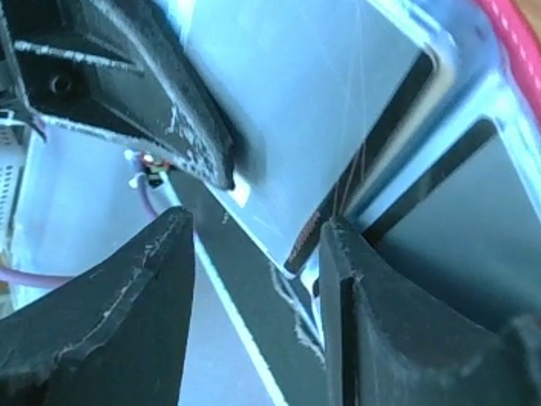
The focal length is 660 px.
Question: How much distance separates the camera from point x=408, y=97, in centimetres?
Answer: 11.0 cm

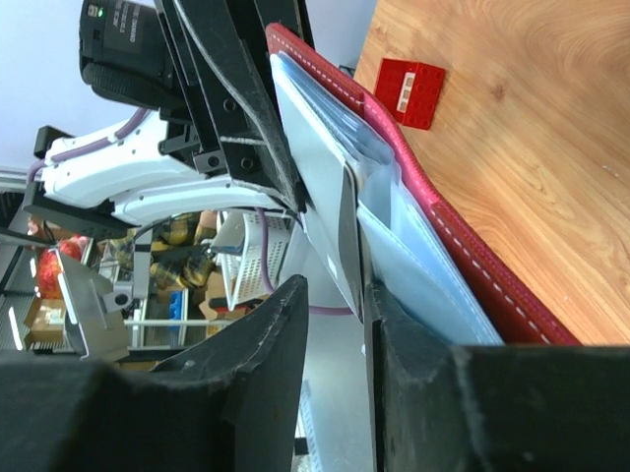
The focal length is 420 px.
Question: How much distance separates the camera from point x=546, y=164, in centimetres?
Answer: 28.7 cm

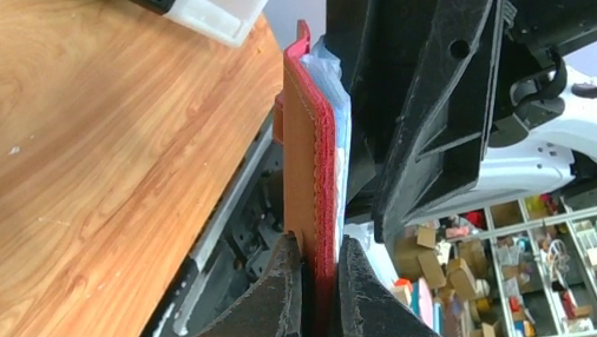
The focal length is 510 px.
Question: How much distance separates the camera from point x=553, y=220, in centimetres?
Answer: 464.3 cm

